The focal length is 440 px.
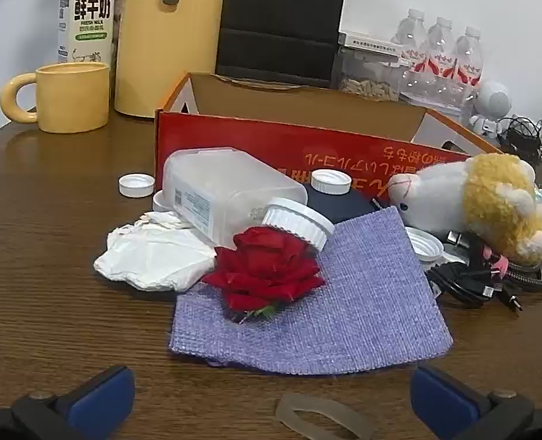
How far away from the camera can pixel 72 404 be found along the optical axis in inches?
3.57

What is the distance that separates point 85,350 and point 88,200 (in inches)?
6.62

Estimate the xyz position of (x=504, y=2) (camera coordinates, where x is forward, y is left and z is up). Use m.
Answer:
(0.725, -0.478, 0.464)

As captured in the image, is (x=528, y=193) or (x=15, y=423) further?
(x=528, y=193)

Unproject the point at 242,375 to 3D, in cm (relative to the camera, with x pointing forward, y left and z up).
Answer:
(18.8, 1.3, -7.0)

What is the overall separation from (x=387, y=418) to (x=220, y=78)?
44.1cm

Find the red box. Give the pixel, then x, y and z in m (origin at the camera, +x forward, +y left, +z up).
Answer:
(275,145), at (0.329, -0.004, 0.057)

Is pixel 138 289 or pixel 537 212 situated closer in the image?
pixel 138 289

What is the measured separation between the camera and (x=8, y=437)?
74 mm

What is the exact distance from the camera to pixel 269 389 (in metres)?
0.184

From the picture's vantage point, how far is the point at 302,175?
344mm

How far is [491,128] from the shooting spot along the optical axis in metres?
0.801

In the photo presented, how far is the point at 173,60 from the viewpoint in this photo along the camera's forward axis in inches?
20.41

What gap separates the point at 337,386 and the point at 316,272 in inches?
2.32

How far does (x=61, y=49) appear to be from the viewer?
579mm

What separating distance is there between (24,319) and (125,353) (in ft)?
0.204

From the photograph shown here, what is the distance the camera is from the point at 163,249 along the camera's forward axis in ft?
0.804

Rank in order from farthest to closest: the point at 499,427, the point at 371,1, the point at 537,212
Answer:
the point at 371,1, the point at 537,212, the point at 499,427
